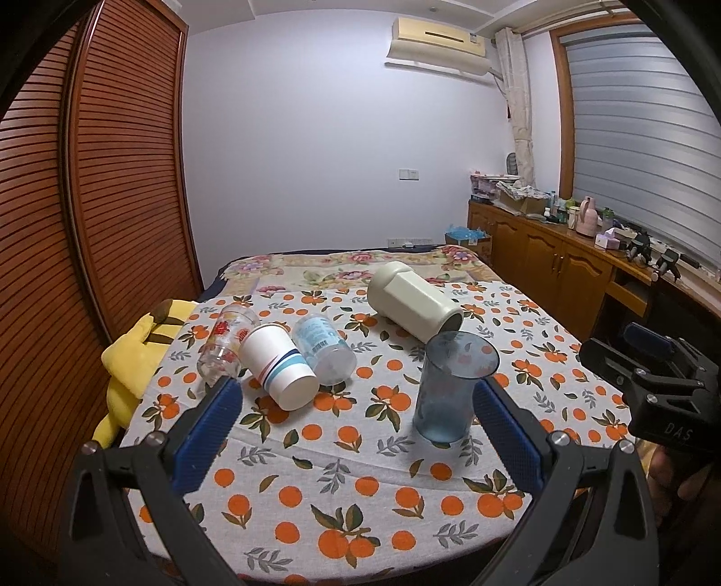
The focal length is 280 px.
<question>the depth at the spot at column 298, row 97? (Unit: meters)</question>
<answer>Around 1.696 m</answer>
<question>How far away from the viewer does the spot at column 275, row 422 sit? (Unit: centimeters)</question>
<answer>Around 26.4 cm</answer>
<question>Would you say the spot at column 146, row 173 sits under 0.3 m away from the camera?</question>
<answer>No</answer>
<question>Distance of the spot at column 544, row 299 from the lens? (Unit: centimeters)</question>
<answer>Around 147.0 cm</answer>
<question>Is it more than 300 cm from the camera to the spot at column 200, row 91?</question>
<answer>No</answer>
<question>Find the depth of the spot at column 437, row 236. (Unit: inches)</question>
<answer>Around 95.6 in</answer>
